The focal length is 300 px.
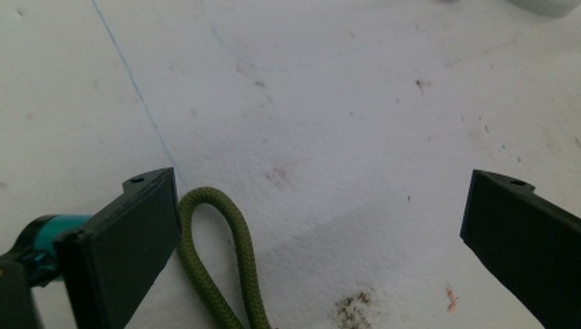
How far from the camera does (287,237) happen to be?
142mm

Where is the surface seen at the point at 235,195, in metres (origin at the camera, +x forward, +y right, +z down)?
(0.143, -0.027, 0.015)

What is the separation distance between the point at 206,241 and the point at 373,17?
0.202 metres

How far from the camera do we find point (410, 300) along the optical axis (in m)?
0.146

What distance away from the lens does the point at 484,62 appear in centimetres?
24.3

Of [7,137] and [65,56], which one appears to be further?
[65,56]

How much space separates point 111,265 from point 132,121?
0.103m

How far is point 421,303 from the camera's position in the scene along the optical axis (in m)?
0.147

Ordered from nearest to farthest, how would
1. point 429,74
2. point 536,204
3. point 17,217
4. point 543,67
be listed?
point 536,204, point 17,217, point 429,74, point 543,67

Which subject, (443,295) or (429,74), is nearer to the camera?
(443,295)

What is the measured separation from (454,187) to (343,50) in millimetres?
115

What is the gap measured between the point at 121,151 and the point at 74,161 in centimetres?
1.9

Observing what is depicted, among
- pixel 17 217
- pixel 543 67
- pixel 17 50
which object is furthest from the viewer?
pixel 543 67

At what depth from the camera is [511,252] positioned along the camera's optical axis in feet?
0.255

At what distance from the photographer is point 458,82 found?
22.3 cm

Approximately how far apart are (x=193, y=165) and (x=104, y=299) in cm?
9.2

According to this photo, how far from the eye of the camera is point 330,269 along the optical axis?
5.58 inches

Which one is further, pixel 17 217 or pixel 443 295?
pixel 443 295

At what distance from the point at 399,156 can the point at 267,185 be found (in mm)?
84

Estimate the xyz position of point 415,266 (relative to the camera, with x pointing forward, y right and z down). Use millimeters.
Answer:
(154, 65, 53)

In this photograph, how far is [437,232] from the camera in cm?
16.6

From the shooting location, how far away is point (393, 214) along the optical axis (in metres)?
0.163

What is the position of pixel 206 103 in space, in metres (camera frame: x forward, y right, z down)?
(0.158, -0.045, -0.032)
